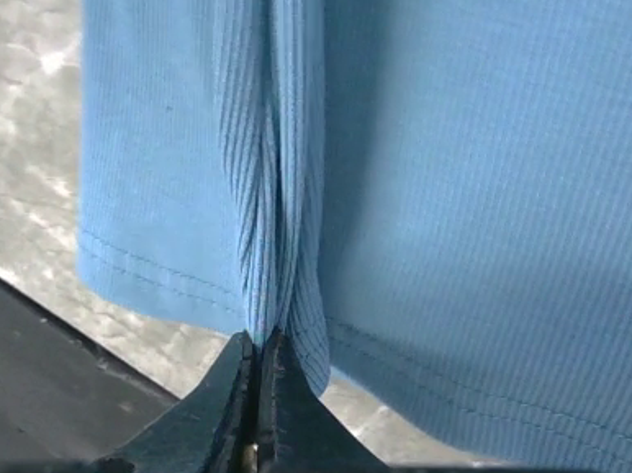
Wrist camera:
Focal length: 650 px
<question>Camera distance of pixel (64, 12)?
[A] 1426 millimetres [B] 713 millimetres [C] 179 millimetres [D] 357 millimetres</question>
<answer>C</answer>
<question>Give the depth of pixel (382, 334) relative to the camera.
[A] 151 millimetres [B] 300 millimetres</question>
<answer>A</answer>
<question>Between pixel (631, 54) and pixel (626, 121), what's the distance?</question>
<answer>11 millimetres.</answer>
